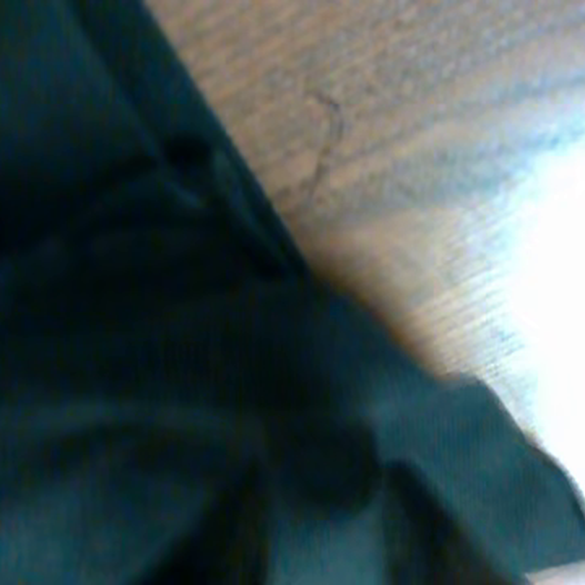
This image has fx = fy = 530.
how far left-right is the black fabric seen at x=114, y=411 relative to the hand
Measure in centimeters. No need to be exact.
left: 4 centimeters
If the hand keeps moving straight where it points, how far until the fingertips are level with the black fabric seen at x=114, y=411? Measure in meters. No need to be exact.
around 0.01 meters
